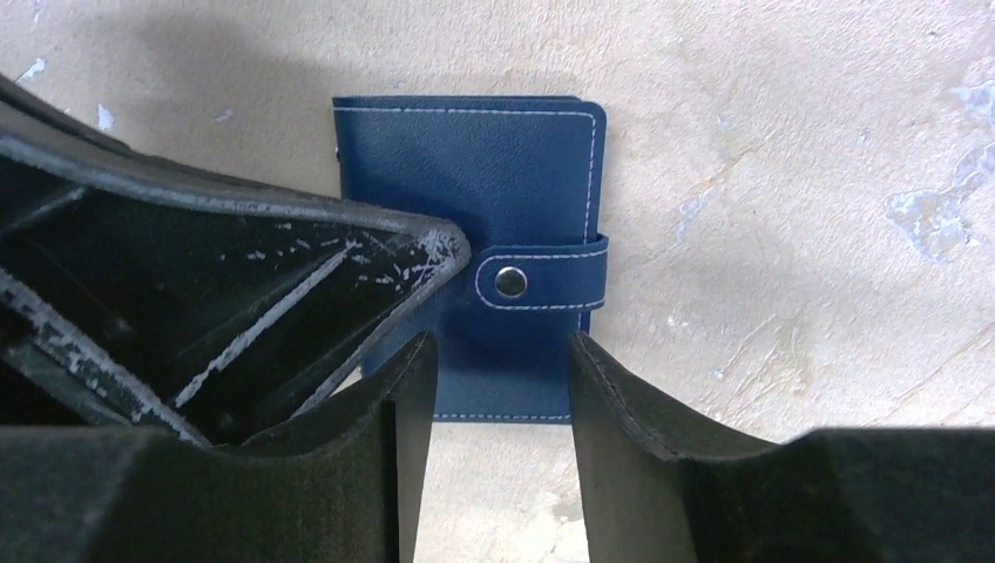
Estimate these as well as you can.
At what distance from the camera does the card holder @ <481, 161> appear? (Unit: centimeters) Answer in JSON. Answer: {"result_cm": 14.2}
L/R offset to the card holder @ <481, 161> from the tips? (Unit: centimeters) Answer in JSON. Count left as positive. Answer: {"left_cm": 0.5}
